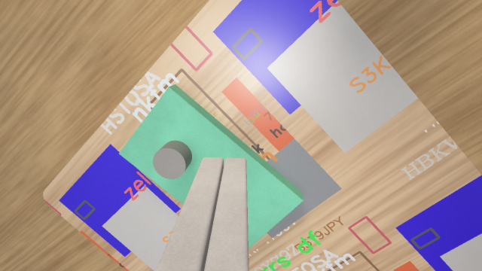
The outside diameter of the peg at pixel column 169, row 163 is 0.024 meters.
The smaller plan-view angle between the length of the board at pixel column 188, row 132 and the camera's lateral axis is 40 deg.
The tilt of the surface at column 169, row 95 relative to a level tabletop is 0 deg.
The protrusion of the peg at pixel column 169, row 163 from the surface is 0.016 meters.
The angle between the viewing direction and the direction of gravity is 19 deg.
